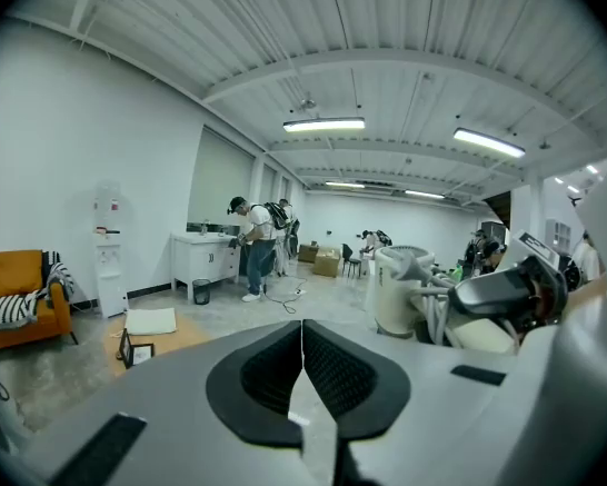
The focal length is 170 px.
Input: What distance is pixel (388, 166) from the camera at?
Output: 363.8 centimeters
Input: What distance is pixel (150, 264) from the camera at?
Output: 157.8 centimeters
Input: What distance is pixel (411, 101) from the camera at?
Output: 145.8 centimeters
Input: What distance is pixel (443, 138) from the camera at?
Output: 196.6 centimeters
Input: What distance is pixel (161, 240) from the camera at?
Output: 169.1 centimeters
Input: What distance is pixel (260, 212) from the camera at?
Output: 191.4 centimeters
